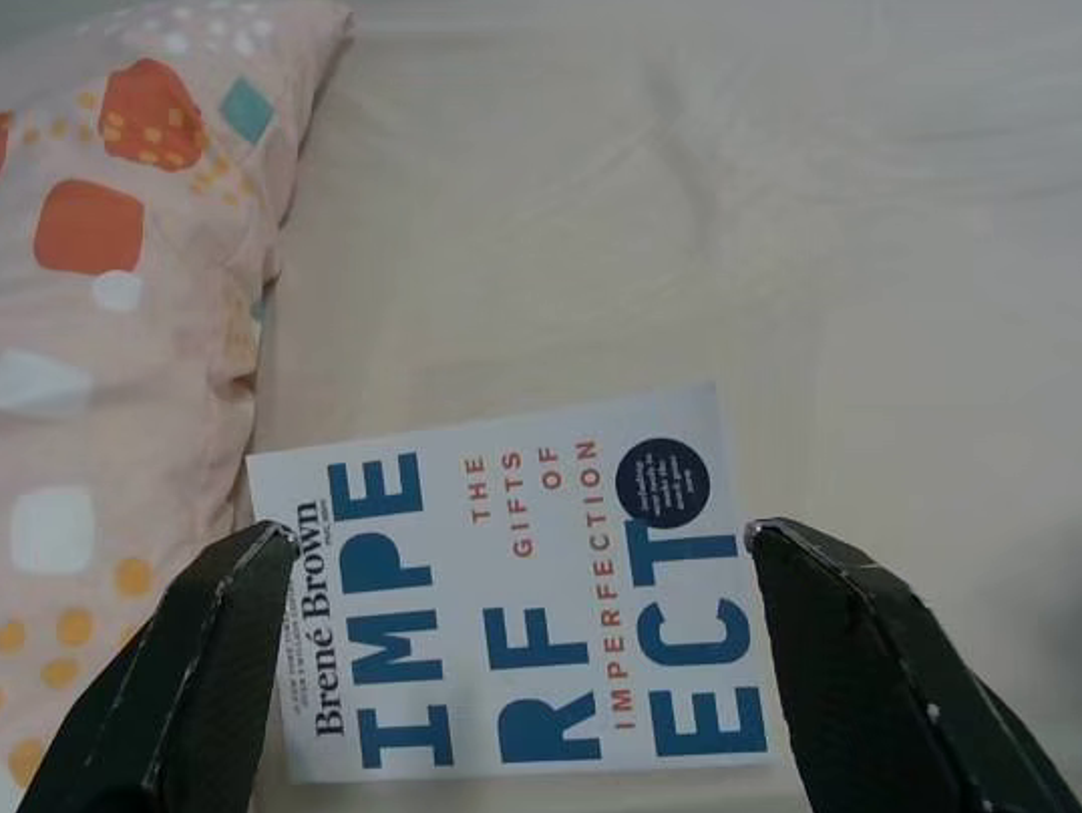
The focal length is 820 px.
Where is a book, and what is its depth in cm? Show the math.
Position in the image: (509, 594)
Opposite edges: (485, 420), (541, 774)
Span in the image = √((541 − 485)² + (774 − 420)²) = 358 px
Physical span ≈ 14.6 cm
Distance = focal length × physical span / span in the image = 820 × 14.6 / 358 = 33.4 cm
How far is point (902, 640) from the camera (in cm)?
7.7
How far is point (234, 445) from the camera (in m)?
0.400
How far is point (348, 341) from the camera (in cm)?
46.8
